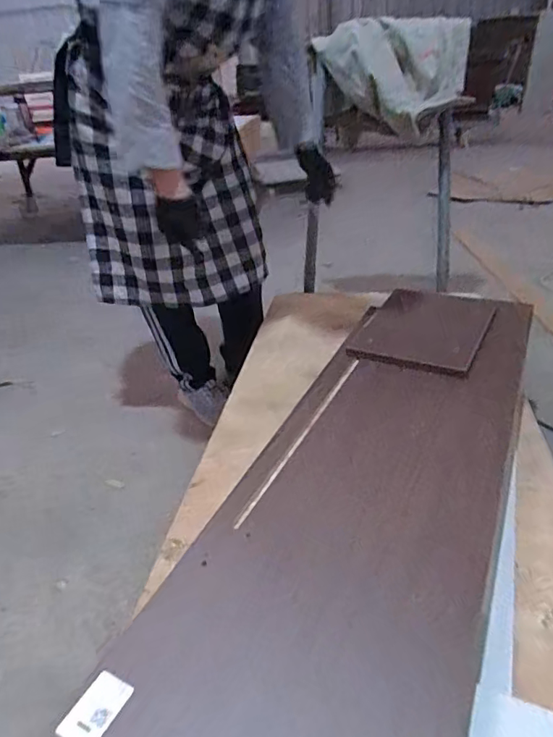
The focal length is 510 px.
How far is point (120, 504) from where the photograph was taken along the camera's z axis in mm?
1114

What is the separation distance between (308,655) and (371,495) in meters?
0.24

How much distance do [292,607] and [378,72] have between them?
58.08 inches

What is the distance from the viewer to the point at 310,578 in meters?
0.56

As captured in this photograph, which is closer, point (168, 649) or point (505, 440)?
point (168, 649)

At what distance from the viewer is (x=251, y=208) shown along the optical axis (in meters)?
1.27

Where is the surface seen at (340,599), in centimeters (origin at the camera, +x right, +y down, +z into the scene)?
(6.8, 24.4, 53.7)

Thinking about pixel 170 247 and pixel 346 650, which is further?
pixel 170 247

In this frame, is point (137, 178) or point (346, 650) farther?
point (137, 178)

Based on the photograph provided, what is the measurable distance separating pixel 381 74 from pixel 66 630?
5.153 ft

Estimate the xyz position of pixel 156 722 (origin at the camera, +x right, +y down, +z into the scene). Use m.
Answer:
(-0.106, 0.312, 0.448)

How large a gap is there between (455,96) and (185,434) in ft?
4.03

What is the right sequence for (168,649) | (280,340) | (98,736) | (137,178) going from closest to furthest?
1. (98,736)
2. (168,649)
3. (137,178)
4. (280,340)

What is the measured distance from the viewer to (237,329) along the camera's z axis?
144.6 centimetres

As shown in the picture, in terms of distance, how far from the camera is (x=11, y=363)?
1.62m

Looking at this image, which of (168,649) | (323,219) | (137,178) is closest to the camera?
(168,649)

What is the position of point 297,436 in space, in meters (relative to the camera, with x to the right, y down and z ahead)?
(0.033, 0.108, 0.807)

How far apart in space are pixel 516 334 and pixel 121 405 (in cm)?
102.8

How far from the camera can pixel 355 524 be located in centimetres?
62.9

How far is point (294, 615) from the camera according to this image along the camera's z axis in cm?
52.5

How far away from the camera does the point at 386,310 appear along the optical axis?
3.955ft

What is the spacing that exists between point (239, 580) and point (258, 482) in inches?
6.62

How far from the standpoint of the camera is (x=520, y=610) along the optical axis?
0.61 m
